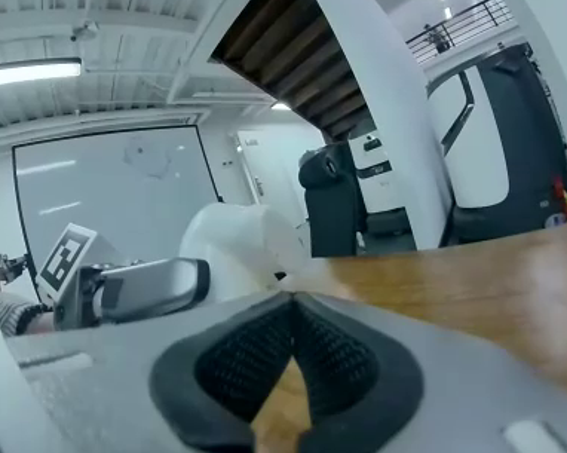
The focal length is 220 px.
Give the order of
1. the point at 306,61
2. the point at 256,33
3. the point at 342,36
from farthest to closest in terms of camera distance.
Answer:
the point at 306,61, the point at 256,33, the point at 342,36

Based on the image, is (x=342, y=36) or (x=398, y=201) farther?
(x=398, y=201)

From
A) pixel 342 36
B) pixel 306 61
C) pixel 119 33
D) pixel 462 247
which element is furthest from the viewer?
pixel 306 61

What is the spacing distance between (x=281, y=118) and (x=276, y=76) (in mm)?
1922

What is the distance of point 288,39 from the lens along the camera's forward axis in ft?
5.847

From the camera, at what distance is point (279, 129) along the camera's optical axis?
4.050 metres

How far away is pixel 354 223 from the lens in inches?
36.11

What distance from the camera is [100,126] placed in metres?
2.294

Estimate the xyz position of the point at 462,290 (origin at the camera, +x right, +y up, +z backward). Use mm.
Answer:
(318, -130, -343)

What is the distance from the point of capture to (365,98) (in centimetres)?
104.1

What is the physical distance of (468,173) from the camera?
100.5 centimetres

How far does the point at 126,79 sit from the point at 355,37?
2.513 metres

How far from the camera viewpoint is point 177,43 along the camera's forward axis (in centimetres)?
171.2

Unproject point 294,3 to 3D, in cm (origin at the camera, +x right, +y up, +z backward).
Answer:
(7.6, 194.1, -137.8)

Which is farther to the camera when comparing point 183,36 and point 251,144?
point 251,144

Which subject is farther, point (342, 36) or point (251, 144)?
point (251, 144)

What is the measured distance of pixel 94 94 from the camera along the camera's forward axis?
1.912 m

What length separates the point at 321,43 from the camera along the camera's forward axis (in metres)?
1.765

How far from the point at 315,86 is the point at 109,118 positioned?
266.5cm

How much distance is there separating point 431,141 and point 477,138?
31.21 inches

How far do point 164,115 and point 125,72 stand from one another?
84.8 centimetres

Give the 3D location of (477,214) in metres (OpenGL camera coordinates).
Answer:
(1.101, 0.021, -1.038)

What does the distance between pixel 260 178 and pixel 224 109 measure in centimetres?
135.7
